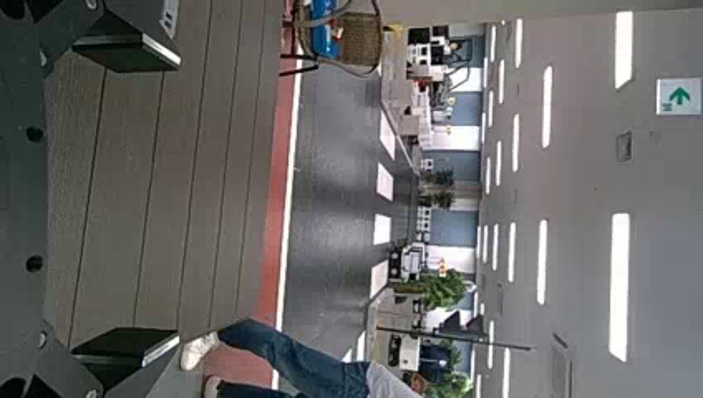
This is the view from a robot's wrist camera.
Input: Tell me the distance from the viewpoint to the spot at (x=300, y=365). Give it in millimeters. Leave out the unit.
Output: 1575
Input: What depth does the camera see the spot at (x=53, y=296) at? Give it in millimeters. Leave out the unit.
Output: 353
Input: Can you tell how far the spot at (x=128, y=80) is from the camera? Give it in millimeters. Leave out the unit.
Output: 438
